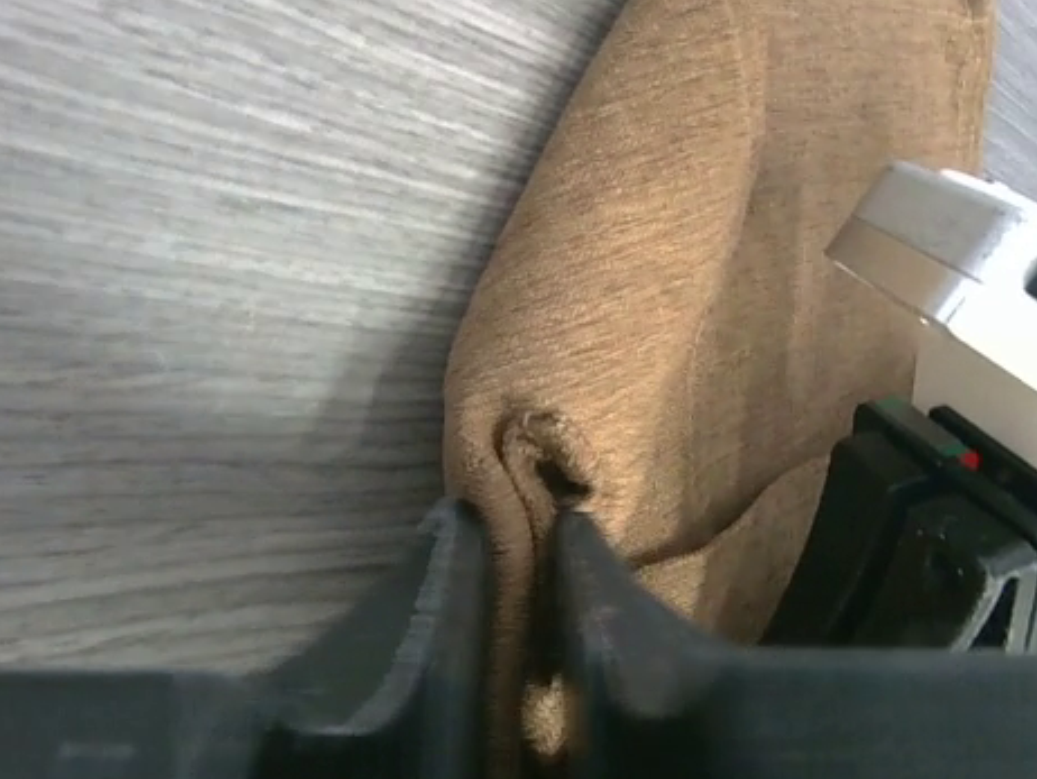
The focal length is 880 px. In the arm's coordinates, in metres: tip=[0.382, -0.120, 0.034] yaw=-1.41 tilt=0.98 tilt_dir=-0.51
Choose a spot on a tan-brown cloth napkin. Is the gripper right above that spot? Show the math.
Tan-brown cloth napkin: at (665, 355)
Where the gripper would land: (437, 501)
Gap right in the image ≈ 0.031 m
Gap up in the image ≈ 0.027 m
Image right, in the arm's axes = (cos(yaw), sin(yaw)) = (cos(-1.41), sin(-1.41)) = (0.160, -0.987)
Image up, in the arm's axes = (-sin(yaw), cos(yaw)) = (0.987, 0.160)
Move = gap right · image right + gap up · image up = 0.031 · (0.160, -0.987) + 0.027 · (0.987, 0.160) = (0.032, -0.026) m
New position = tip + move = (0.382, -0.120) + (0.032, -0.026) = (0.414, -0.146) m
Distance to move = √(0.032² + (-0.026)²) = 0.041 m
Lined up (within 0.02 m)? 0.041 ≥ 0.02, so no
